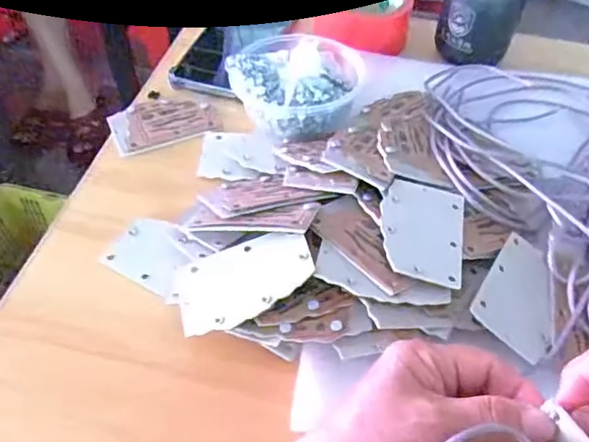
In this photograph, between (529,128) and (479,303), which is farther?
(529,128)

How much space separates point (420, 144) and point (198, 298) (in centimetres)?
20.4

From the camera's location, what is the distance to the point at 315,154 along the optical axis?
1.313 feet

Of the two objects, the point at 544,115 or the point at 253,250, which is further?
the point at 544,115

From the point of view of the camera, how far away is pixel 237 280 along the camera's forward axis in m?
0.345

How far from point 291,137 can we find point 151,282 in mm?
163

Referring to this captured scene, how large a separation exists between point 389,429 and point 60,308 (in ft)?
0.836

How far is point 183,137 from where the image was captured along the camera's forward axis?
47.6 centimetres

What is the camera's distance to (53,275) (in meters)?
0.397

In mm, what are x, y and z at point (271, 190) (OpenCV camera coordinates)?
(-16, -21, 390)

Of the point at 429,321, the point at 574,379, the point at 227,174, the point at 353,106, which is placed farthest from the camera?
the point at 353,106

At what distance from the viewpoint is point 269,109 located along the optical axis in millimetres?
446

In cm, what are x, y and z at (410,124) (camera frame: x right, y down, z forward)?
(9.4, -7.8, 44.6)

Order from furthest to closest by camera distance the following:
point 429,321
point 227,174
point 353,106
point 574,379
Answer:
point 353,106 > point 227,174 > point 429,321 > point 574,379

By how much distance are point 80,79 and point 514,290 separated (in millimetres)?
1280

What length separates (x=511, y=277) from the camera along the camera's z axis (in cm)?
36.0

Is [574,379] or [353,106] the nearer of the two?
[574,379]

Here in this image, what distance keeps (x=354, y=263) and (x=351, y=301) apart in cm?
2.3

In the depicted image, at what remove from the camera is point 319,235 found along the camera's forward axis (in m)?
0.359

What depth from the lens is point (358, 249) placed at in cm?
34.9

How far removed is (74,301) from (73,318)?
0.012 m

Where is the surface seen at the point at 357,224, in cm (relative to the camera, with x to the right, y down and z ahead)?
(4.2, 0.3, 36.9)

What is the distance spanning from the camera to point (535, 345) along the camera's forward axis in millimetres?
334
